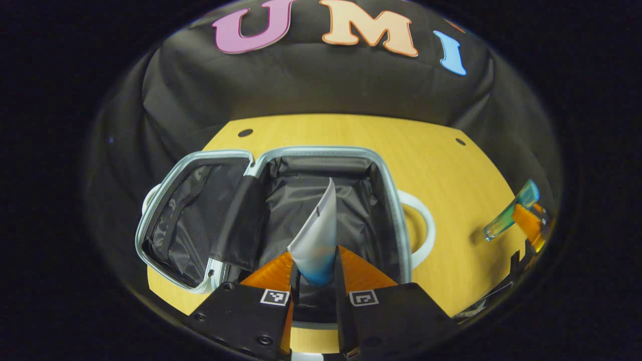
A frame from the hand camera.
Which one is closer to the lens, the pale blue suitcase at (396, 200) or pixel (263, 162), in this image? the pale blue suitcase at (396, 200)
What's the depth to pixel (201, 162)? about 30.6cm
What is the distance between the camera and pixel (248, 111)? about 52.6cm
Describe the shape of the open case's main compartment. The main compartment is roughly rectangular with rounded corners.
Give me the range from the camera to pixel (401, 185). about 32.4cm
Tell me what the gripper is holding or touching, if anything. The gripper is holding a white and blue object with a flat, tapered end, which looks like a tube.
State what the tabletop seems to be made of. The tabletop seems to be made of light-coloured wood or a wood-look laminate.
